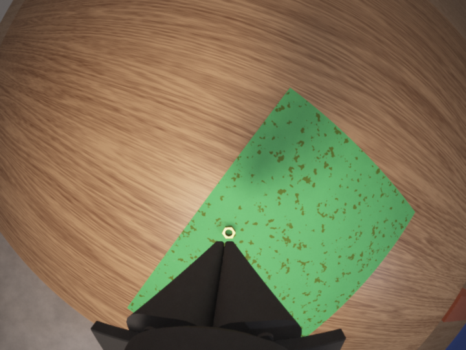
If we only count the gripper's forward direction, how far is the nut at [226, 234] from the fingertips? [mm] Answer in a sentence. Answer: Looking down the gripper's axis, the fingertips are behind the nut at [226, 234] by 83 mm.
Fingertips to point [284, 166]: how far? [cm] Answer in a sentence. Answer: Measured at the fingertips, my distance to point [284, 166] is 11.8 cm.
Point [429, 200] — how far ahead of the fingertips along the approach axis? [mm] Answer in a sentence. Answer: The remaining forward travel before the fingers are even with point [429, 200] is 78 mm.
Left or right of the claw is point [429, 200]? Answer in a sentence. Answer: To center on point [429, 200], the arm must translate right.
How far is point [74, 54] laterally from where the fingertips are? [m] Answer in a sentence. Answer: Measured left/right from the fingertips, point [74, 54] sits 0.250 m left.
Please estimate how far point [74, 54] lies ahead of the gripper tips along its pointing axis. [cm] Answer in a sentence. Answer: Only counting the approach direction, point [74, 54] is forward of the fingertip plane by 10.6 cm.
